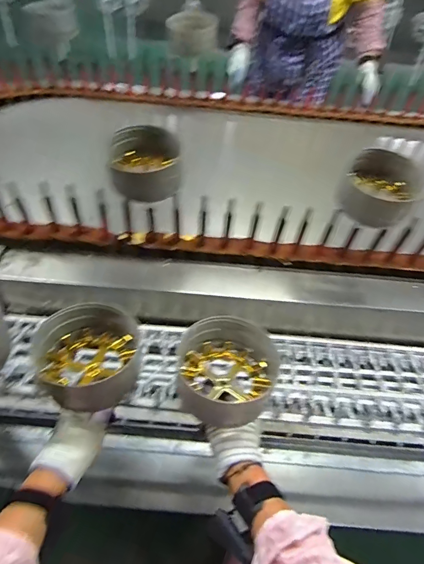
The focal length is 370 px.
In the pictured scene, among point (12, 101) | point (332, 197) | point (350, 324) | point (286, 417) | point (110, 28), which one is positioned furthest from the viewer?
point (110, 28)

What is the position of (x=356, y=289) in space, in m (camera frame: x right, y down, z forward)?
(0.309, 0.016, 0.780)

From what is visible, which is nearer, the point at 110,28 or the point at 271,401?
the point at 271,401

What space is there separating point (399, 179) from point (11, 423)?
2.914 feet

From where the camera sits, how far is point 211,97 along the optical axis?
1.209 meters

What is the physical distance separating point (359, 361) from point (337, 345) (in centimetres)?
5.7

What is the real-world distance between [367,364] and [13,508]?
0.701m

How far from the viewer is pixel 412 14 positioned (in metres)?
2.115

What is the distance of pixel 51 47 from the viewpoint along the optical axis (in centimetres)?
117.8

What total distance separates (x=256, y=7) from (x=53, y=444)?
164.9cm

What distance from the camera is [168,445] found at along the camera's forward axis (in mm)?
745

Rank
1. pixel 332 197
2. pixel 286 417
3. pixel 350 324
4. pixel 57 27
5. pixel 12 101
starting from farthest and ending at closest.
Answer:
pixel 12 101 > pixel 57 27 > pixel 350 324 > pixel 332 197 > pixel 286 417

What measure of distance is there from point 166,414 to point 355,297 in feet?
1.534

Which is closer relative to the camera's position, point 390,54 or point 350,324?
point 350,324

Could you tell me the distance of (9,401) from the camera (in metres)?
0.731

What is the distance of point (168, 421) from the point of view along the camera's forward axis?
740 mm

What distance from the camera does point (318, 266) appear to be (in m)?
0.836

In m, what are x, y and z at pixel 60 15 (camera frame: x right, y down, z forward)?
(-0.458, -0.806, 1.103)

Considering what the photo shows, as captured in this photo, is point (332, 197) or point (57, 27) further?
point (57, 27)

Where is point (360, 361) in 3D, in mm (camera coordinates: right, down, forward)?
(329, 178, 813)

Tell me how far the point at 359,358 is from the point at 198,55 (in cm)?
98.0

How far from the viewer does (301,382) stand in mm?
793

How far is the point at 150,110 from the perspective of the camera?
1.303 m
